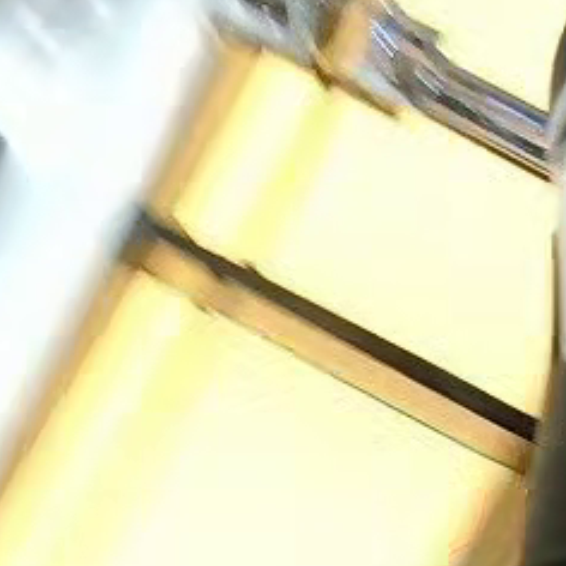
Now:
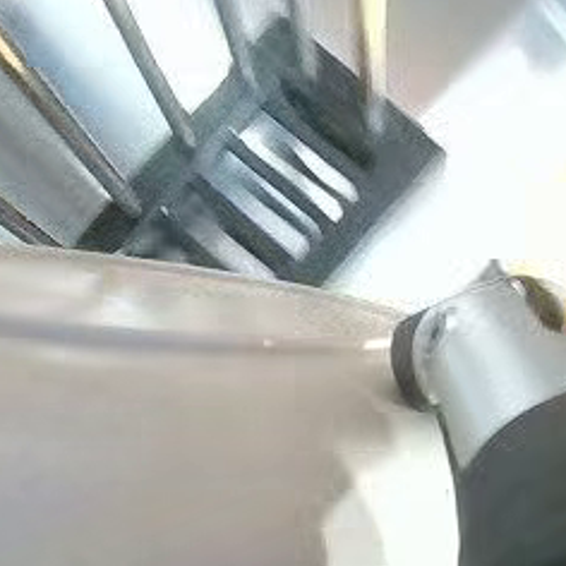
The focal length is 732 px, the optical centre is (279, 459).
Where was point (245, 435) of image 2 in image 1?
out of view
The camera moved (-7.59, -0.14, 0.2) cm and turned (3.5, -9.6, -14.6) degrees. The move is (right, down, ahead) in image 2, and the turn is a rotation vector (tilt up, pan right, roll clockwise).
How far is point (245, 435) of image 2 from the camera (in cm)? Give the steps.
In image 1: out of view, so can't triangulate
Depth ≈ 10.1 cm
